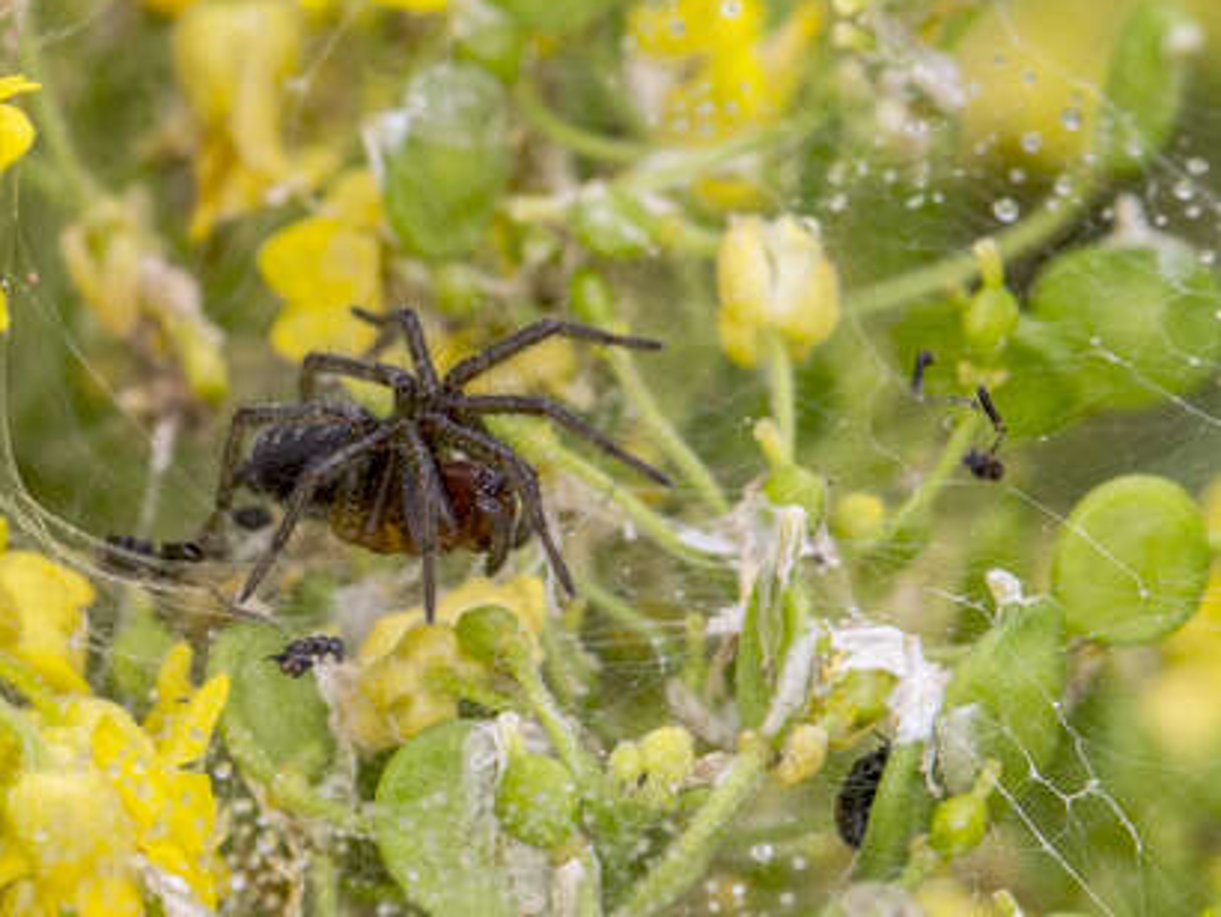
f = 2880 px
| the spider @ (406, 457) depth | 10cm |
